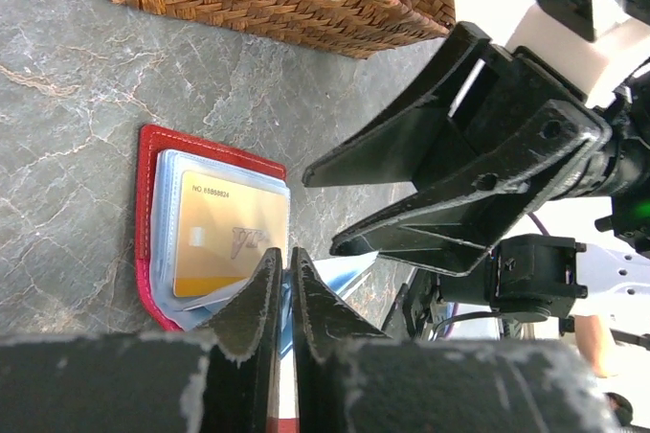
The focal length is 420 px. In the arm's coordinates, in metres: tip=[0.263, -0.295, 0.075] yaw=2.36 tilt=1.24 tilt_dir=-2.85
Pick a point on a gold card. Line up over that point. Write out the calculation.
Gold card: at (233, 216)
Spot straight below the gripper: (188, 255)
Offset right in the image ≈ 0.029 m
Offset up in the image ≈ 0.019 m
Image right, in the arm's axes = (cos(yaw), sin(yaw)) = (cos(2.36), sin(2.36)) = (-0.710, 0.704)
Image up, in the arm's axes = (-sin(yaw), cos(yaw)) = (-0.704, -0.710)
Move = offset right × image right + offset up × image up = 0.029 × (-0.710, 0.704) + 0.019 × (-0.704, -0.710) = (-0.034, 0.007) m
Goal = tip + move = (0.263, -0.295) + (-0.034, 0.007) = (0.229, -0.288) m
Distance to move = √((-0.034)² + 0.007²) = 0.035 m
Lined up before the move (within 0.02 m)? 0.035 ≥ 0.02, so no
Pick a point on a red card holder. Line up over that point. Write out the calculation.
Red card holder: at (159, 140)
Spot straight below the gripper: (188, 255)
Offset right in the image ≈ -0.010 m
Offset up in the image ≈ 0.051 m
Image right, in the arm's axes = (cos(yaw), sin(yaw)) = (cos(2.36), sin(2.36)) = (-0.710, 0.704)
Image up, in the arm's axes = (-sin(yaw), cos(yaw)) = (-0.704, -0.710)
Move = offset right × image right + offset up × image up = -0.010 × (-0.710, 0.704) + 0.051 × (-0.704, -0.710) = (-0.029, -0.043) m
Goal = tip + move = (0.263, -0.295) + (-0.029, -0.043) = (0.234, -0.338) m
Distance to move = √((-0.029)² + (-0.043)²) = 0.052 m
Lined up before the move (within 0.02 m)? 0.052 ≥ 0.02, so no
